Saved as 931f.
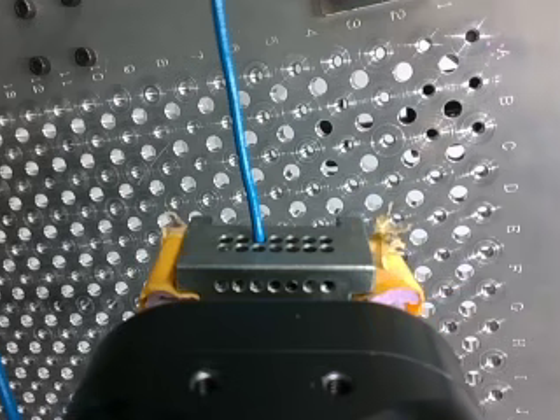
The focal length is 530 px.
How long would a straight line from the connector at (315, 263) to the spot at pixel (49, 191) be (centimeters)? I get 25.7 cm.
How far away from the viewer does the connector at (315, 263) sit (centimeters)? Its depth is about 10.8 cm.
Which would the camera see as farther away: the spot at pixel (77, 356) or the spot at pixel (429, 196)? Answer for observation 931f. The spot at pixel (77, 356).
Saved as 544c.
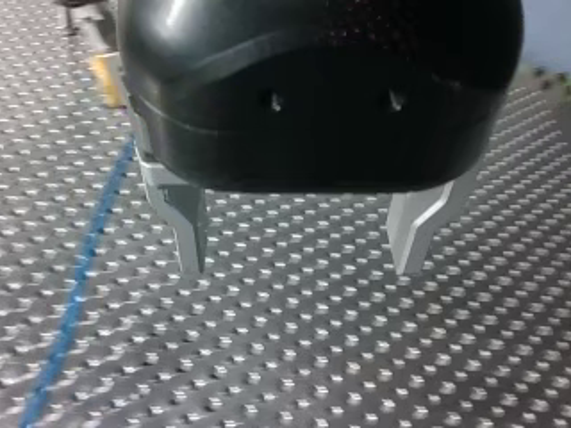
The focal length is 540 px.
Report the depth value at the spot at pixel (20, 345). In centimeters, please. Maybe 29.8 cm.
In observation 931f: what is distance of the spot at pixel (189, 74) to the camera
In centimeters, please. Depth: 27.5 cm.
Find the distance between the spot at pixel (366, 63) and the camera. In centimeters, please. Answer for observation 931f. The depth is 25.2 cm.
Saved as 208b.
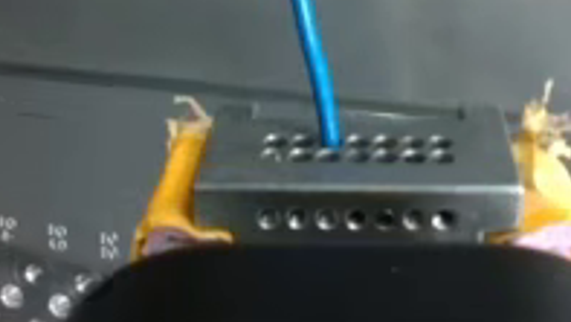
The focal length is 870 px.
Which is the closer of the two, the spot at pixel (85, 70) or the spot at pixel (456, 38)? The spot at pixel (456, 38) is in front.
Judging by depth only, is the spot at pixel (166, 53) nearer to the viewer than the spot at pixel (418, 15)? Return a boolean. False
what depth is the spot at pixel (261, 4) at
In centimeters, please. It's 24.5 cm away.
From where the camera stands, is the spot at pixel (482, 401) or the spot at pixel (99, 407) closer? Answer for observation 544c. The spot at pixel (99, 407) is closest.
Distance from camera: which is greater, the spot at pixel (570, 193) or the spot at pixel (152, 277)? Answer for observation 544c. The spot at pixel (570, 193), it's more distant.
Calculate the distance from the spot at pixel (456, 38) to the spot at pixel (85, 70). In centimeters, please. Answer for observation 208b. About 11.8 cm.
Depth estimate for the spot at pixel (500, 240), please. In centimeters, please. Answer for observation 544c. Roughly 44.6 cm from the viewpoint.
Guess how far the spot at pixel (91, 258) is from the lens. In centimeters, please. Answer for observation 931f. Close to 32.6 cm.
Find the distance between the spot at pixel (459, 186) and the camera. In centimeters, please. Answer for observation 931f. About 27.2 cm from the camera.
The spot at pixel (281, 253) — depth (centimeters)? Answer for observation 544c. I'd estimate 38.6 cm.
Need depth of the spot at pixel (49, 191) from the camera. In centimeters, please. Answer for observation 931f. Somewhere near 31.9 cm.
